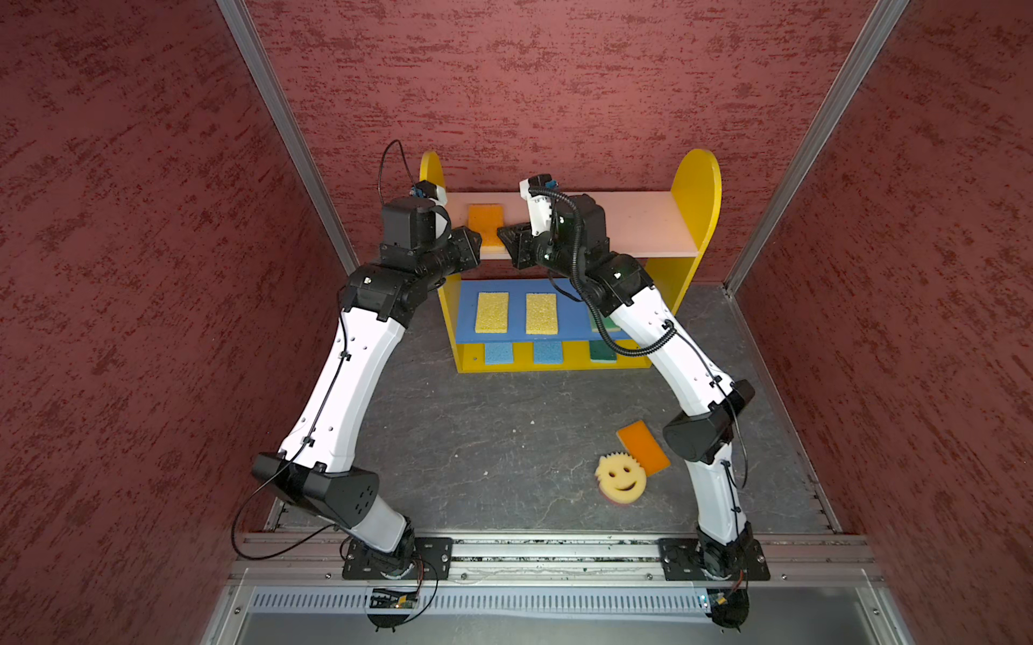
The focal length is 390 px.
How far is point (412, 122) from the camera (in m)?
0.884
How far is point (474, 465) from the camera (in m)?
0.875
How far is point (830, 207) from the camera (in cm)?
88.0
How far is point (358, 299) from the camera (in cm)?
46.6
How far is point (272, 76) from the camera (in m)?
0.809
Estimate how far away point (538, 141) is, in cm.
91.1
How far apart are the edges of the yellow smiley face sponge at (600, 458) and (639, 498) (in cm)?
10.8
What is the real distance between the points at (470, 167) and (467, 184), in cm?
4.5
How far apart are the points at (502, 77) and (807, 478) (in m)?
1.116
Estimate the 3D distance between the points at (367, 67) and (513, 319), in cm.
61.4
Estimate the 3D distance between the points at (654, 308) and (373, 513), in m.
0.488
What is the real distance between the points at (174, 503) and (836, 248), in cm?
134.7
